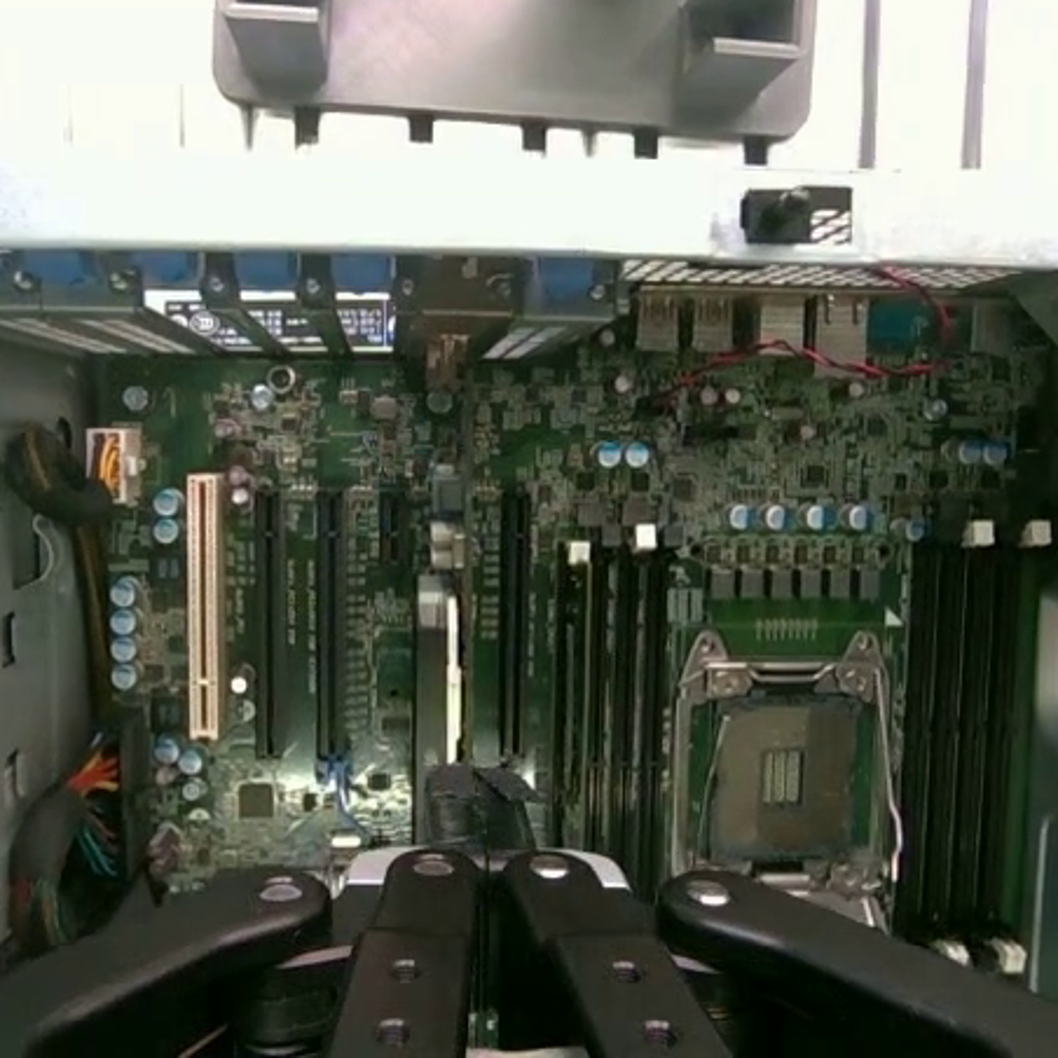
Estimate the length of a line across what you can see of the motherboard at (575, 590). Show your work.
True span ≈ 27.3 cm
Edges: (111, 586), (912, 594)
Span in the image = √((912 − 111)² + (594 − 586)²) = 801 px
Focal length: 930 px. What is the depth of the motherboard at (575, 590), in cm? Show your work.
Distance = focal length × true span / span in the image = 930 × 27.3 / 801 = 31.7 cm
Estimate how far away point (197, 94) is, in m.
0.318
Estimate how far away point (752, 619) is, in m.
0.317
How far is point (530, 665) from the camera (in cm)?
31.4
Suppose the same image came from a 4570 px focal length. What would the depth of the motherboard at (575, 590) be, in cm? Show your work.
Distance = focal length × true span / span in the image = 4570 × 27.3 / 801 = 155.8 cm
